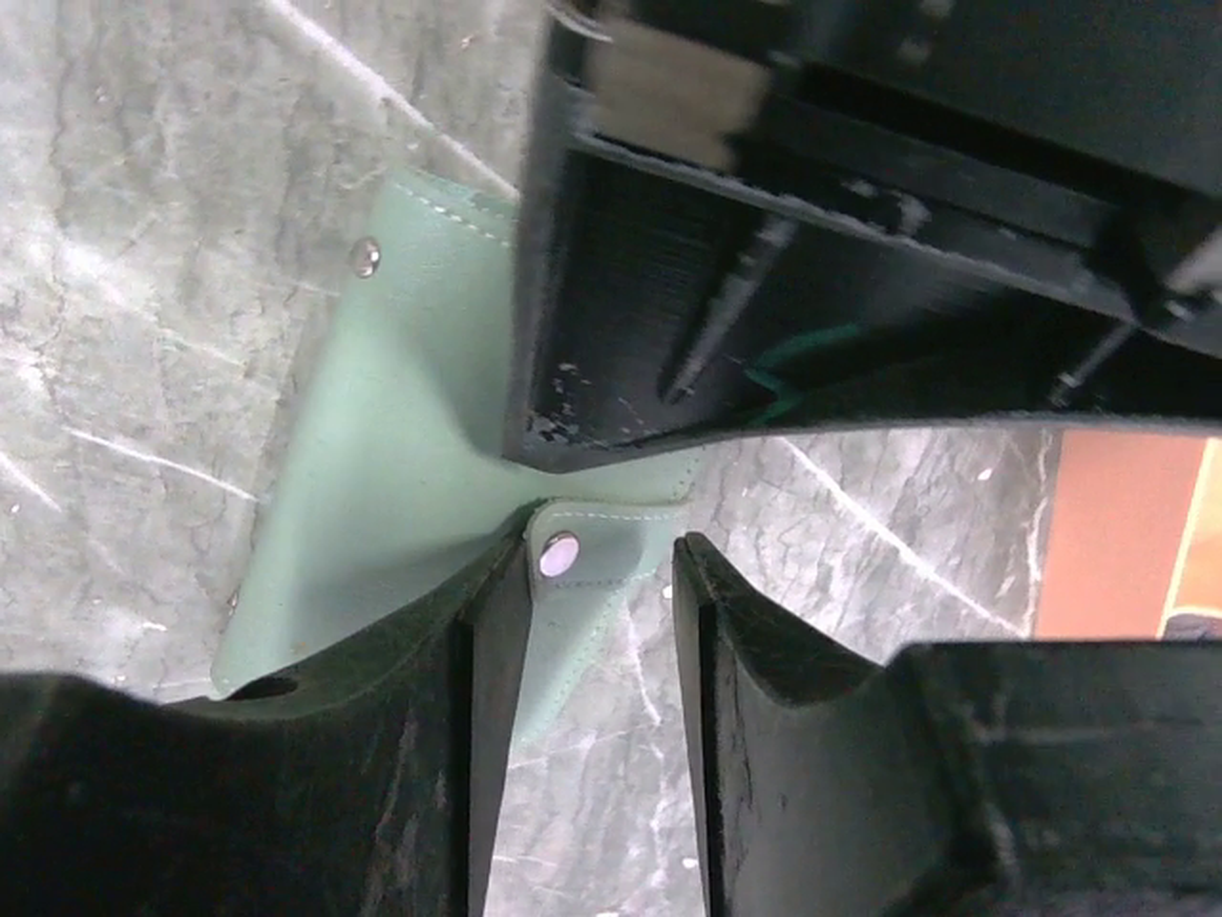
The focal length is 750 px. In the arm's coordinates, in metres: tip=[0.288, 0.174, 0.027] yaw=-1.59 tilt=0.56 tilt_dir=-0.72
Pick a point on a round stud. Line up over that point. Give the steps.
Round stud: pixel (562, 549)
Going straight down, the gripper lands at: (599, 522)
Offset right in the image ≈ -0.009 m
Offset up in the image ≈ -0.004 m
Image right, in the arm's axes = (cos(yaw), sin(yaw)) = (cos(-1.59), sin(-1.59)) = (-0.019, -1.000)
Image up, in the arm's axes = (-sin(yaw), cos(yaw)) = (1.000, -0.019)
Move = offset right × image right + offset up × image up = -0.009 × (-0.019, -1.000) + (-0.004) × (1.000, -0.019) = (-0.004, 0.009) m
Target = tip + move = (0.288, 0.174) + (-0.004, 0.009) = (0.284, 0.183) m
Distance to move = √((-0.004)² + 0.009²) = 0.010 m
Lined up before the move (within 0.02 m)? 0.010 < 0.02, so yes
